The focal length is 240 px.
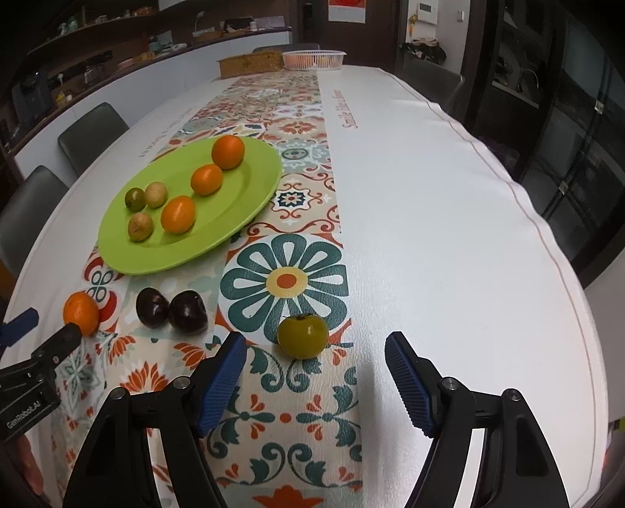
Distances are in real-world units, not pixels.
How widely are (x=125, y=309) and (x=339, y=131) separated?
347 millimetres

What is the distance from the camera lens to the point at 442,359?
0.136 meters

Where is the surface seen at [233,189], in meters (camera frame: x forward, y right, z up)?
(0.225, -0.084, 0.081)

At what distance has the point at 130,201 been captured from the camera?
20.2 centimetres

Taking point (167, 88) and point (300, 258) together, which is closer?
point (300, 258)

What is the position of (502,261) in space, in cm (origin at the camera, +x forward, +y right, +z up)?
(18.1, 17.9, 0.7)

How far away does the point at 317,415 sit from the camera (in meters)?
0.120

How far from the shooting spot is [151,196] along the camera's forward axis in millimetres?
204

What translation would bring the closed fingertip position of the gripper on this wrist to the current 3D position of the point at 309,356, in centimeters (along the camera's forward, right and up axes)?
(0.1, -0.5, -1.3)

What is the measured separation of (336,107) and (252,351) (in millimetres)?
445

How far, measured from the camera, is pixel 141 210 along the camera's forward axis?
218 mm

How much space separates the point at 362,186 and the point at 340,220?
58 mm

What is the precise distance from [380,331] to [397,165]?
0.681 ft

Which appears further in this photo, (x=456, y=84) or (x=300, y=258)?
(x=456, y=84)

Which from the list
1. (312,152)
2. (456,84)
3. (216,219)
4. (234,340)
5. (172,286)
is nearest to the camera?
(234,340)

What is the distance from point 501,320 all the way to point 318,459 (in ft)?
0.551

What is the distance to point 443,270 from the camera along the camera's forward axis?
0.577 ft

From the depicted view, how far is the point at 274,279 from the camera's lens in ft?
0.565

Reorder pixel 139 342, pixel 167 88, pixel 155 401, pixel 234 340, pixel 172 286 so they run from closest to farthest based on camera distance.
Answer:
pixel 155 401 < pixel 234 340 < pixel 139 342 < pixel 172 286 < pixel 167 88

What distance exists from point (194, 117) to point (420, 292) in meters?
0.560

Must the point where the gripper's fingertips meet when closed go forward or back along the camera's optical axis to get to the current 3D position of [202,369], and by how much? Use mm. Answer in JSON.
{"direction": "back", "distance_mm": 48}

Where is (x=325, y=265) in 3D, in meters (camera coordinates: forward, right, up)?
(0.179, 0.007, 0.003)

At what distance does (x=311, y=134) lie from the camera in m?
0.308

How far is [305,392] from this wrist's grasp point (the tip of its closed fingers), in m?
0.037

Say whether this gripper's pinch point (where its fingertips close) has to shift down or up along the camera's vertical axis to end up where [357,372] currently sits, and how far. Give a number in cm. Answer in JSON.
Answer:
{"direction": "down", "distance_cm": 2.6}

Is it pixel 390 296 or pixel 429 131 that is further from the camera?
pixel 429 131

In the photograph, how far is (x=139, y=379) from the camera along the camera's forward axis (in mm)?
125
